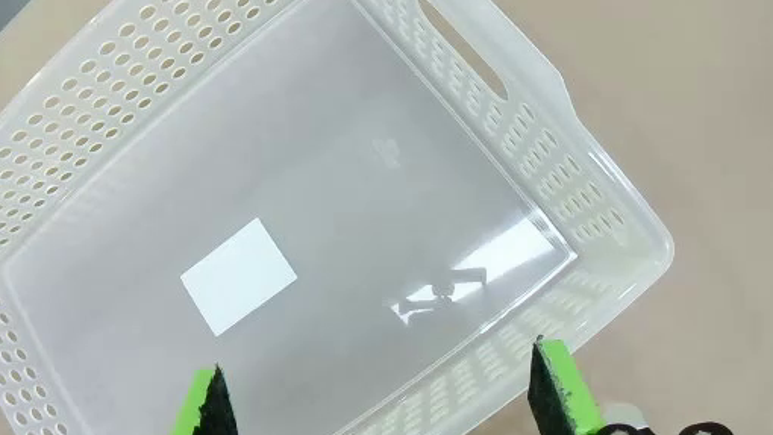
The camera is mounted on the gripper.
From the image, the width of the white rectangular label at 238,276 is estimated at 3 cm.
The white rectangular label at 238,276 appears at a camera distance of 25 cm.
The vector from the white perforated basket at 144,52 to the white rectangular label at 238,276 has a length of 11 cm.
